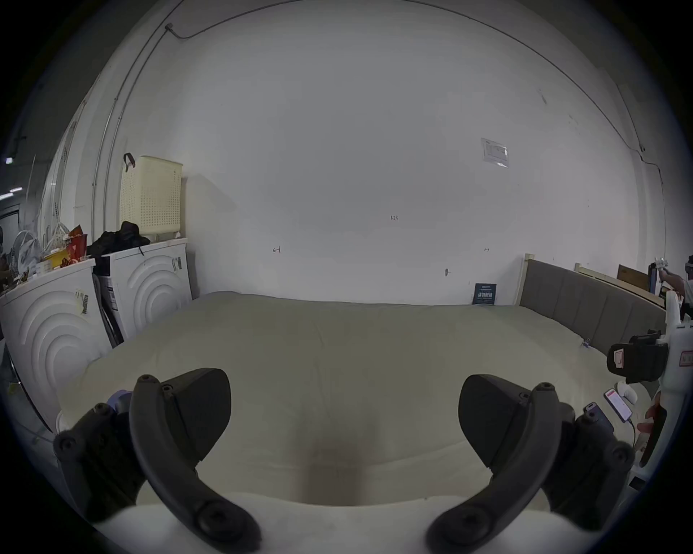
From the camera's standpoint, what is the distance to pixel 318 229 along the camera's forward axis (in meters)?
1.074

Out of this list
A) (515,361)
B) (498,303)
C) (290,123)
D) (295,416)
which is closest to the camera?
(295,416)

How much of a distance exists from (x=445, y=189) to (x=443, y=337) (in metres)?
0.798

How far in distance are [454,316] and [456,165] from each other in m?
0.845

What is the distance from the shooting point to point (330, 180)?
1.008 metres

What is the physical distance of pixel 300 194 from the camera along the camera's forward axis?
1031 millimetres

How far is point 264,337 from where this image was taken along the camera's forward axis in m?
0.690

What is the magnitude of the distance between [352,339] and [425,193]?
84.8cm

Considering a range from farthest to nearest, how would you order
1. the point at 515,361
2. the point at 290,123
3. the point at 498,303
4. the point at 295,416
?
the point at 498,303 > the point at 290,123 > the point at 515,361 > the point at 295,416

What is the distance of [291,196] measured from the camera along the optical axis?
1.035 metres

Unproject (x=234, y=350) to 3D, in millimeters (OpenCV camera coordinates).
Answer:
(-370, 238, 581)

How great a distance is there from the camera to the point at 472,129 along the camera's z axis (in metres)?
0.883

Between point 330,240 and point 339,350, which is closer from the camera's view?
point 339,350

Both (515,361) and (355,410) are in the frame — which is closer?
(355,410)

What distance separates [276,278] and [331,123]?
37.28 inches

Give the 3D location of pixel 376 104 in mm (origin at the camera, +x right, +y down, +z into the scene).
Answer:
(166, -983, 879)

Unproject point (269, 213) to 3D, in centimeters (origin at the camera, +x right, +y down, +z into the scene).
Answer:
(-43.6, -36.3, 106.1)

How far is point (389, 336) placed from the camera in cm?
74.2

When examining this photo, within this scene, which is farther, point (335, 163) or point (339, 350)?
point (335, 163)

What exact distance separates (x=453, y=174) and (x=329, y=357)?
3.714ft

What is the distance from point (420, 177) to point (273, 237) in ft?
2.895

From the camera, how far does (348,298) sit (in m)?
1.156

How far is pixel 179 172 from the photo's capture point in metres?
0.912
